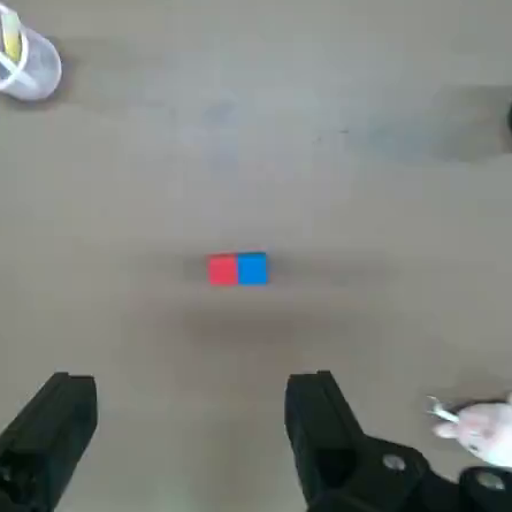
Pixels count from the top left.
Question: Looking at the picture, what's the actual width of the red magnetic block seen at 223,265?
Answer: 1.4 inches

